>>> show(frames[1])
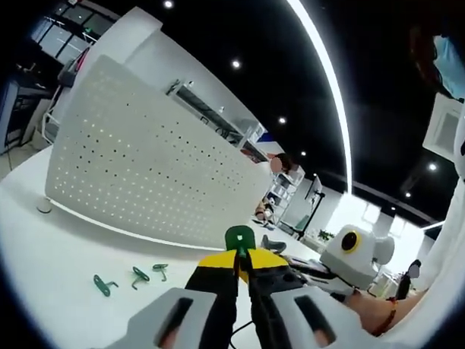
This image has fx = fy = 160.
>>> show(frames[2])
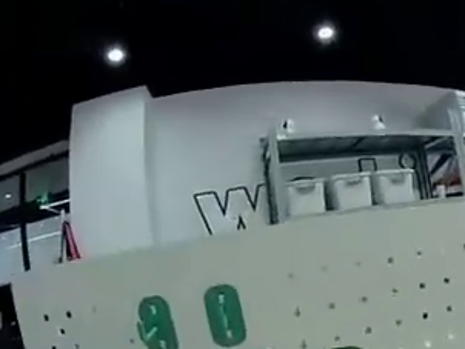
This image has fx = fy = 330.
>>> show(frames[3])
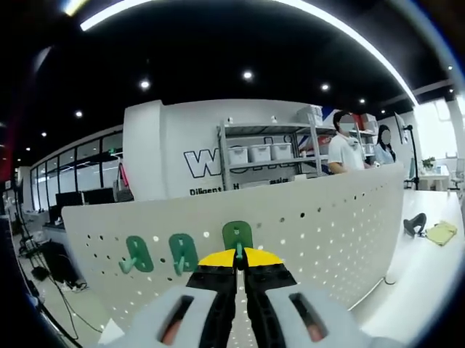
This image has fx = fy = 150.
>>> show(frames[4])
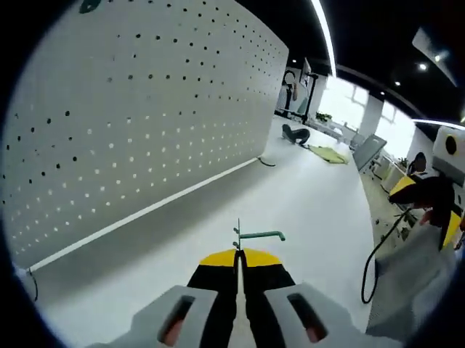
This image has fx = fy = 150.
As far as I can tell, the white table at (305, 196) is 0.36 meters from the camera.
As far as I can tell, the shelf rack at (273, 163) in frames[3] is 2.15 meters from the camera.
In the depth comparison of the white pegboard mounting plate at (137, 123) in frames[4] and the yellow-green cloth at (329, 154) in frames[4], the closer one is the white pegboard mounting plate.
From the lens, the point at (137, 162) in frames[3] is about 2.05 meters away.
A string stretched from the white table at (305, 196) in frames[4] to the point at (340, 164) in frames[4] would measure 0.50 meters.
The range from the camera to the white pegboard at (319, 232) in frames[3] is 0.16 meters.
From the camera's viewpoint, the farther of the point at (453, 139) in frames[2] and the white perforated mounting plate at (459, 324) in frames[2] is the point at (453, 139) in frames[2].
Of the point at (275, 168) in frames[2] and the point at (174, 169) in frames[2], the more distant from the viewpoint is the point at (174, 169) in frames[2].
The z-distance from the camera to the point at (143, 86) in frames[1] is 0.28 meters.
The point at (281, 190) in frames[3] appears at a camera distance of 0.15 meters.
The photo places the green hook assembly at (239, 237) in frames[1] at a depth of 0.12 meters.
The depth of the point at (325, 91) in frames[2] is 2.96 meters.
